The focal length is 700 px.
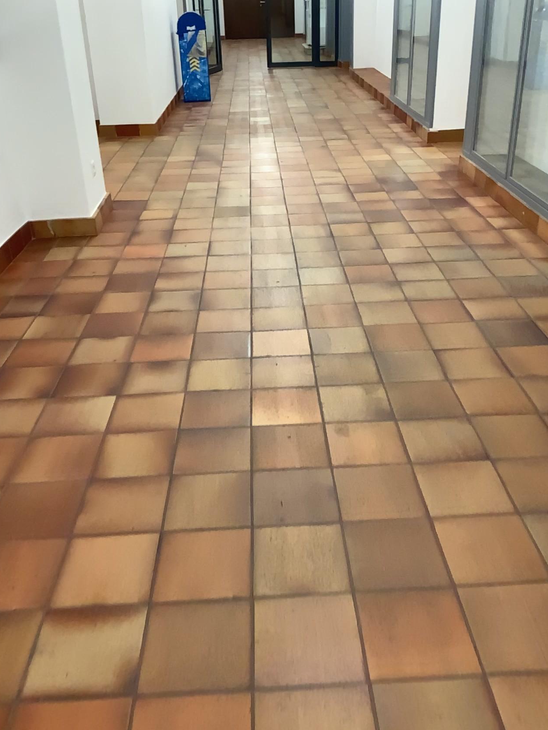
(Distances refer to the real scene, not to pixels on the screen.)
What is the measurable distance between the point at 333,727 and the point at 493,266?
278 cm

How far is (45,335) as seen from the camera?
3.09 metres

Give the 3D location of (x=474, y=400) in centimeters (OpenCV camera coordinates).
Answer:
(72, 13, 248)

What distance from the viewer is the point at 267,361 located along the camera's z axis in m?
2.80

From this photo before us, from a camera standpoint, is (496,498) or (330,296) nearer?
(496,498)

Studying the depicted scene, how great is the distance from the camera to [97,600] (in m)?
1.72

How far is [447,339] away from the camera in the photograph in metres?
2.92

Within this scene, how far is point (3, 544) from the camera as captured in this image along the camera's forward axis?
1911 mm

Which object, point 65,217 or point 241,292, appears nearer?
point 241,292

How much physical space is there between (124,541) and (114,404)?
2.46 ft

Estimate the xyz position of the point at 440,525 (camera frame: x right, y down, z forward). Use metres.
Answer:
(0.46, 0.44, 1.92)

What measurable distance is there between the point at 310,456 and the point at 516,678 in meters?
0.93

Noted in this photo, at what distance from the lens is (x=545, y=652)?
1.54 m

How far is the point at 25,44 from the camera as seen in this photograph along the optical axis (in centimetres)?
379

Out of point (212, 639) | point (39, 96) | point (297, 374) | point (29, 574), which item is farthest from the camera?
point (39, 96)

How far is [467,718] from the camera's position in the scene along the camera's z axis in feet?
4.62

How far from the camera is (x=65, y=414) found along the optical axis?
250cm

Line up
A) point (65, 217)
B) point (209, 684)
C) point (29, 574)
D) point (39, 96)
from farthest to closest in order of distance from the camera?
point (65, 217) > point (39, 96) > point (29, 574) > point (209, 684)

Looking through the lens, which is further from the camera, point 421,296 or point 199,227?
point 199,227

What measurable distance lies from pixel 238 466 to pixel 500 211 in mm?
3109

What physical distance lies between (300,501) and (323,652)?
1.74 feet

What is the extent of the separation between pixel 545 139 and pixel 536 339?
7.00 feet

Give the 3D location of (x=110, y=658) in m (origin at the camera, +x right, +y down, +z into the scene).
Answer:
(-0.36, 0.65, 1.57)
